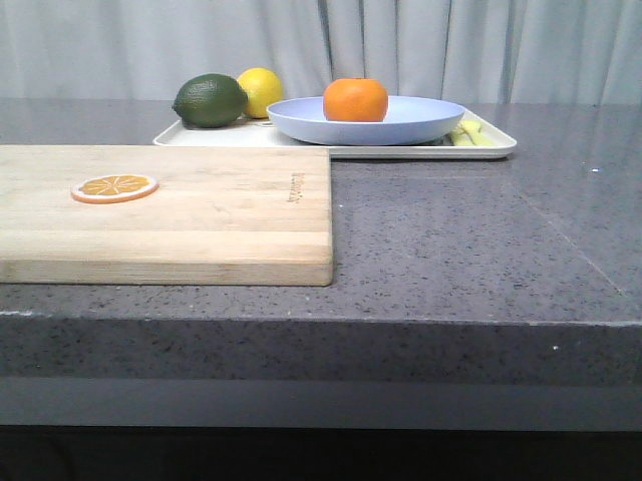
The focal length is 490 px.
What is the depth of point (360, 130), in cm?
46.9
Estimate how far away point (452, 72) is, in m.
0.809
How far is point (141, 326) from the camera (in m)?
0.248
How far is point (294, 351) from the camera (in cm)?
25.2
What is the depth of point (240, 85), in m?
0.641
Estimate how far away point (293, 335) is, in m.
0.249
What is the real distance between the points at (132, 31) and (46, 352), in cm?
71.0
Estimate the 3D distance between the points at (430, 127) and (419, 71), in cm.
37.0
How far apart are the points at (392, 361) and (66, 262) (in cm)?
18.2
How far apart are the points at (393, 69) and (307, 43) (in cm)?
14.7
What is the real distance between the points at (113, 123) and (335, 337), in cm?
75.2
